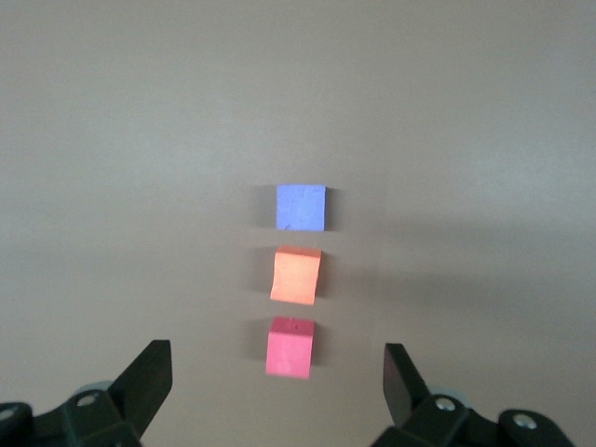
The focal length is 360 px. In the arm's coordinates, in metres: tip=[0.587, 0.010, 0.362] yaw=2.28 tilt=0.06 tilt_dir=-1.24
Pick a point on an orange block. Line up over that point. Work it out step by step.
Orange block: at (296, 263)
Where the gripper would land: (307, 259)
Gap right in the picture ≈ -0.015 m
Gap up in the picture ≈ -0.003 m
Picture right, in the arm's axes = (cos(yaw), sin(yaw)) = (cos(2.28), sin(2.28)) = (-0.651, 0.759)
Picture up, in the arm's axes = (-sin(yaw), cos(yaw)) = (-0.759, -0.651)
Move = gap right · picture right + gap up · picture up = -0.015 · (-0.651, 0.759) + (-0.003) · (-0.759, -0.651) = (0.012, -0.009) m
Target = tip + move = (0.587, 0.010) + (0.012, -0.009) = (0.599, 0.001) m
Length of the move = √(0.012² + (-0.009)²) = 0.015 m
Lined up to begin with (within 0.02 m)? 0.015 < 0.02, so yes
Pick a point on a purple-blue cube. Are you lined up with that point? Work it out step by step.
Purple-blue cube: at (301, 202)
Where the gripper would land: (307, 259)
Gap right in the picture ≈ -0.006 m
Gap up in the picture ≈ 0.075 m
Picture right, in the arm's axes = (cos(yaw), sin(yaw)) = (cos(2.28), sin(2.28)) = (-0.651, 0.759)
Picture up, in the arm's axes = (-sin(yaw), cos(yaw)) = (-0.759, -0.651)
Move = gap right · picture right + gap up · picture up = -0.006 · (-0.651, 0.759) + 0.075 · (-0.759, -0.651) = (-0.053, -0.053) m
Target = tip + move = (0.587, 0.010) + (-0.053, -0.053) = (0.534, -0.043) m
Length of the move = √((-0.053)² + (-0.053)²) = 0.075 m
Lined up (within 0.02 m)? 0.075 ≥ 0.02, so no
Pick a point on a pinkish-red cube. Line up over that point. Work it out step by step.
Pinkish-red cube: at (291, 334)
Where the gripper would land: (307, 259)
Gap right in the picture ≈ -0.025 m
Gap up in the picture ≈ -0.101 m
Picture right, in the arm's axes = (cos(yaw), sin(yaw)) = (cos(2.28), sin(2.28)) = (-0.651, 0.759)
Picture up, in the arm's axes = (-sin(yaw), cos(yaw)) = (-0.759, -0.651)
Move = gap right · picture right + gap up · picture up = -0.025 · (-0.651, 0.759) + (-0.101) · (-0.759, -0.651) = (0.093, 0.047) m
Target = tip + move = (0.587, 0.010) + (0.093, 0.047) = (0.680, 0.057) m
Length of the move = √(0.093² + 0.047²) = 0.104 m
Lined up to begin with (within 0.02 m)? 0.104 ≥ 0.02, so no
